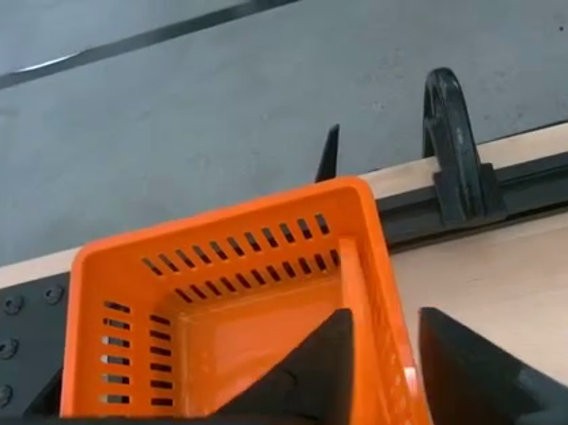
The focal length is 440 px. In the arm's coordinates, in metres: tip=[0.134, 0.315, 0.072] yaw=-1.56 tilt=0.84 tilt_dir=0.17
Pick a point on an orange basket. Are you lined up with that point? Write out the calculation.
Orange basket: at (224, 312)
Going straight down, the gripper lands at: (397, 347)
Offset right in the picture ≈ -0.082 m
Offset up in the picture ≈ 0.033 m
Picture right, in the arm's axes = (cos(yaw), sin(yaw)) = (cos(-1.56), sin(-1.56)) = (0.011, -1.000)
Picture up, in the arm's axes = (-sin(yaw), cos(yaw)) = (1.000, 0.011)
Move = offset right * picture right + offset up * picture up = -0.082 * (0.011, -1.000) + 0.033 * (1.000, 0.011) = (0.032, 0.082) m
Target = tip + move = (0.134, 0.315) + (0.032, 0.082) = (0.166, 0.397) m
Distance to move = sqrt(0.032^2 + 0.082^2) = 0.088 m
Lined up (within 0.02 m)? 0.088 >= 0.02, so no
